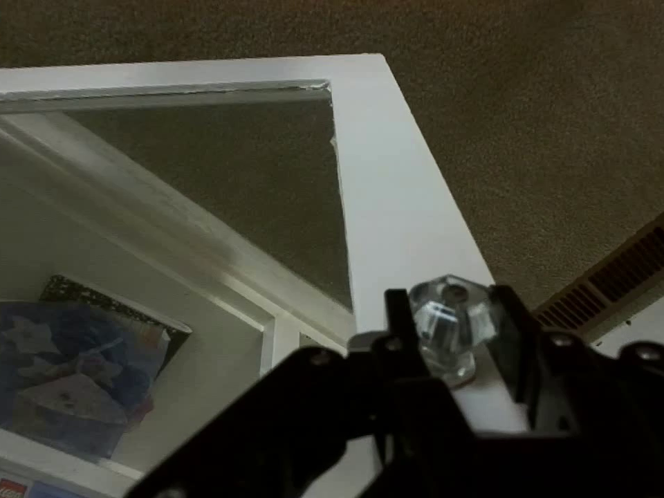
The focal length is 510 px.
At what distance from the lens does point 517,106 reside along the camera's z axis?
0.67m

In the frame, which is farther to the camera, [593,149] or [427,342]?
[593,149]

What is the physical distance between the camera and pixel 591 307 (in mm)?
880

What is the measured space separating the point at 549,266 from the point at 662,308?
22.4 centimetres

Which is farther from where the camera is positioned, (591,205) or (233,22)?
(591,205)

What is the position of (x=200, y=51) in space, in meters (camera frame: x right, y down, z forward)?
(-0.158, -0.238, 0.623)

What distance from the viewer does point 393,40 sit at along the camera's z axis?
616 mm

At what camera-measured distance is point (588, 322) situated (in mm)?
899

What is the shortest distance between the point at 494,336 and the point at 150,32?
1.948 feet

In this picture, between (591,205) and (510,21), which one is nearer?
(510,21)

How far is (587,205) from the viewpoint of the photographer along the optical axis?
759 millimetres

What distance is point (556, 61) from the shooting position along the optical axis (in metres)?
0.63

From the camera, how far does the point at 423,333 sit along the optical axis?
161 mm

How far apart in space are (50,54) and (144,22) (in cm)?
12.2

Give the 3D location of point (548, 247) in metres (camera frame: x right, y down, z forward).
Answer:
(0.351, -0.002, 0.803)

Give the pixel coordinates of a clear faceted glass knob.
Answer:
(449, 324)

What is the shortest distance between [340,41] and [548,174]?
0.35m

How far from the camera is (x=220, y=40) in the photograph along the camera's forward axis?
615mm
